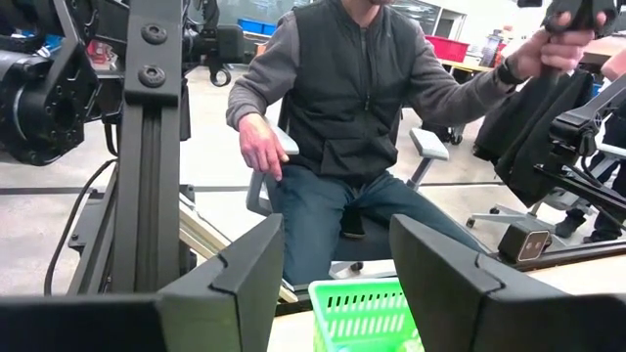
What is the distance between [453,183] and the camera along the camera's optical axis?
287.2cm

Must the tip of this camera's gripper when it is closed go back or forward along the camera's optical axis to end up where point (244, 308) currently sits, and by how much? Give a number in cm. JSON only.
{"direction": "back", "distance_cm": 4.7}

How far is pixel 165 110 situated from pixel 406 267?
4.24 inches

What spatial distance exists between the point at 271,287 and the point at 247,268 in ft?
0.069

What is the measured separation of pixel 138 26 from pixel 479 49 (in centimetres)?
450.1

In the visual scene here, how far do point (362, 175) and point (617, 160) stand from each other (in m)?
1.689

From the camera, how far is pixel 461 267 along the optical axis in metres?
0.069

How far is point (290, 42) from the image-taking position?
0.707m

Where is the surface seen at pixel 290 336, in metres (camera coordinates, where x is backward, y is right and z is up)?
(-0.288, -0.019, -0.148)

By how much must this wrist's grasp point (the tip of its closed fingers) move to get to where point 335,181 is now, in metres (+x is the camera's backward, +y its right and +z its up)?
(-0.740, 0.052, -0.001)

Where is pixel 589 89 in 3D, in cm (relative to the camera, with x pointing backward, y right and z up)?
(-142.8, 125.8, 38.3)

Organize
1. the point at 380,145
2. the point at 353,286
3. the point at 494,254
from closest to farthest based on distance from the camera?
the point at 353,286 → the point at 494,254 → the point at 380,145

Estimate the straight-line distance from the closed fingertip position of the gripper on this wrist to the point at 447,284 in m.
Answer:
0.043

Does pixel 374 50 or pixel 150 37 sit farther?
pixel 374 50

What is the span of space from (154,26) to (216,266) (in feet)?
0.367

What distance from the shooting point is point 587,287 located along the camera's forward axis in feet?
1.310

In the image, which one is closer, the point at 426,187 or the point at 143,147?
the point at 143,147

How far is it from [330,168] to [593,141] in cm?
59.5

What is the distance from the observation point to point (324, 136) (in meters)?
0.807

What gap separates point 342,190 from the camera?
0.849m

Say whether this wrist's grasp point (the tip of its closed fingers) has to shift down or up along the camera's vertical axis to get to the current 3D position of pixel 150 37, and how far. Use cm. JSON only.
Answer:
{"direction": "up", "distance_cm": 7.4}

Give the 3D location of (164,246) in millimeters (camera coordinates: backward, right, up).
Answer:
(-118, -55, -27)

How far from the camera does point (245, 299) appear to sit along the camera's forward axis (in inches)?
2.47

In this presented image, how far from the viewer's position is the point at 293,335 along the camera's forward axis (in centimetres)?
29.0

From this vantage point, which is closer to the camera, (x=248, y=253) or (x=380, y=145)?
(x=248, y=253)

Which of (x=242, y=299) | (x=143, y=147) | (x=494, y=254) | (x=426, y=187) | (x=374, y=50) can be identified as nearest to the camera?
(x=242, y=299)

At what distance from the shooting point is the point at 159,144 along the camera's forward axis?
126 millimetres
